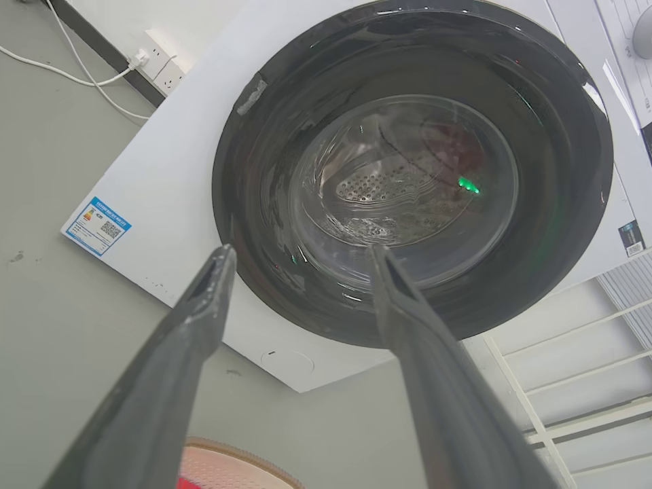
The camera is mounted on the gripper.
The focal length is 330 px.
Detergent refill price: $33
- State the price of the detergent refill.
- $33
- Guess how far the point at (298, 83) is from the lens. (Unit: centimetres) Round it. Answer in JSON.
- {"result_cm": 37}
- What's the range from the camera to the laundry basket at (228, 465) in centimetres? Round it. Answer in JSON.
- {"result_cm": 48}
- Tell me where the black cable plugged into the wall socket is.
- The cable plugged into the socket is white, not black, and it is at the upper left.
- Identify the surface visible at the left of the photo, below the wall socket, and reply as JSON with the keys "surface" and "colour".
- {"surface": "floor", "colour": "grey"}
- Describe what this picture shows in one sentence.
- A two-fingered gripper is held in front of a white front-loading washing machine with a dark round door, with a plugged-in white cable, a white rack and part of a round basket around it.
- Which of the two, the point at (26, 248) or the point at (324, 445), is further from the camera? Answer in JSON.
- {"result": "point at (324, 445)"}
